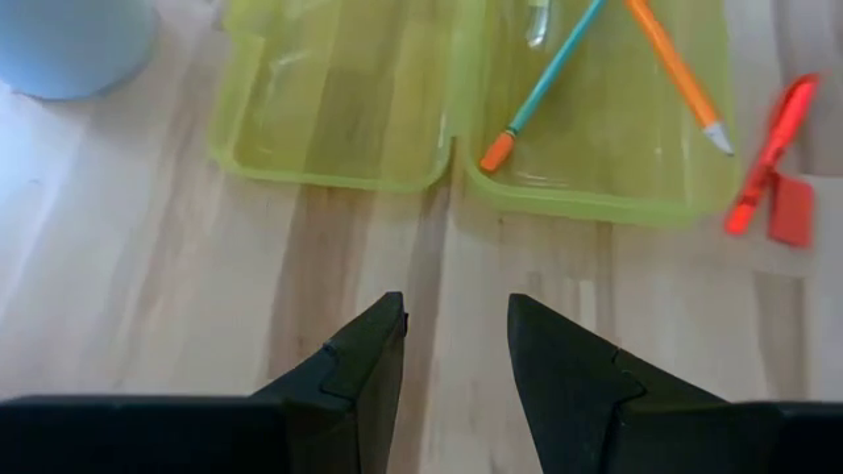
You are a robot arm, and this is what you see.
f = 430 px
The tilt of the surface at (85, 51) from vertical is 0°.
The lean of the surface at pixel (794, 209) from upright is 89°.
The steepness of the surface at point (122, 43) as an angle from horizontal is 88°.
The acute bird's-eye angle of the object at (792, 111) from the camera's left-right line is 57°.
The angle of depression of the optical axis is 72°.
